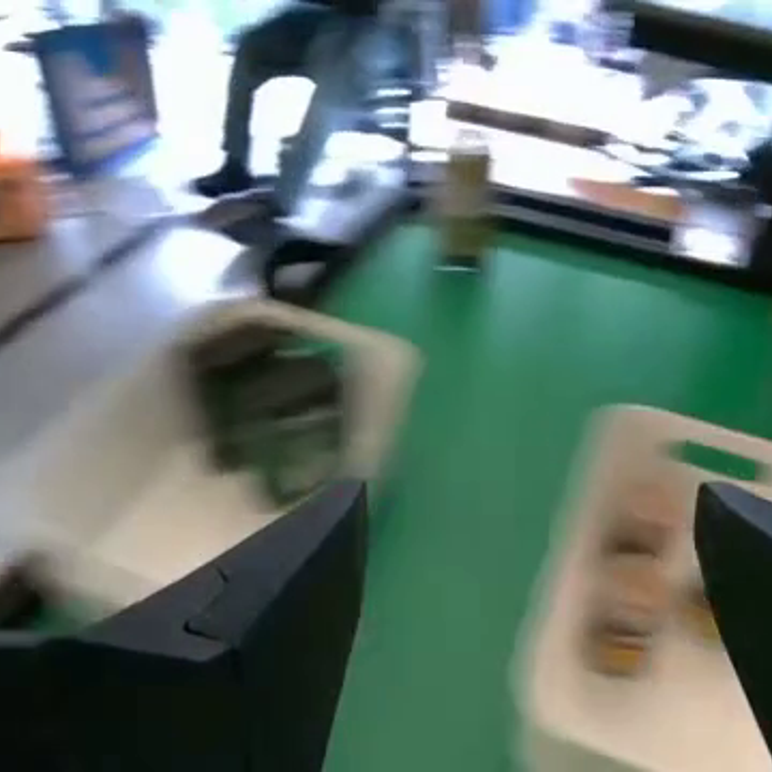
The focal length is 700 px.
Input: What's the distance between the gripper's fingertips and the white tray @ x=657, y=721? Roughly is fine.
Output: The distance separating the white tray @ x=657, y=721 from the fingertips is 28 centimeters.
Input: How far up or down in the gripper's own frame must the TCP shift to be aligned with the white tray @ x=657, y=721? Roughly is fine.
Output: In the gripper's frame, the vertical correction needed to align with the white tray @ x=657, y=721 is 21 centimeters down.
